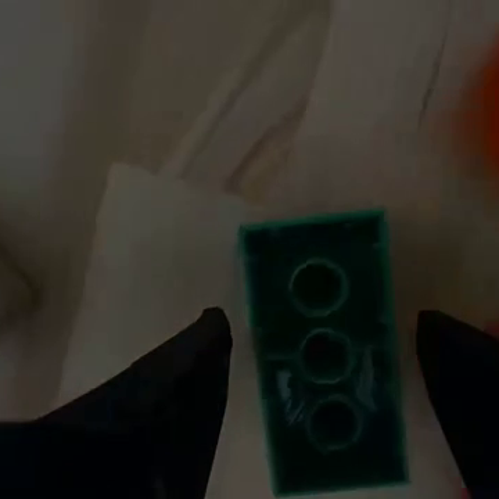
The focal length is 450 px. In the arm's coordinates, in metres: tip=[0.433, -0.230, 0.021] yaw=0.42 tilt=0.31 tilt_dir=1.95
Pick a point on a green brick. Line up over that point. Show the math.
Green brick: pixel (323, 345)
Spot straight below the gripper: (328, 331)
Error right in the picture ≈ -0.002 m
Error up in the picture ≈ -0.001 m
Picture right, in the arm's axes = (cos(yaw), sin(yaw)) = (cos(0.42), sin(0.42)) = (0.913, 0.408)
Picture up, in the arm's axes = (-sin(yaw), cos(yaw)) = (-0.408, 0.913)
Move = error right · picture right + error up · picture up = -0.002 · (0.913, 0.408) + (-0.001) · (-0.408, 0.913) = (-0.001, -0.002) m
New position = tip + move = (0.433, -0.230) + (-0.001, -0.002) = (0.432, -0.232) m
Distance to move = √((-0.001)² + (-0.002)²) = 0.002 m
Already lined up (within 0.02 m)? 0.002 < 0.02, so yes
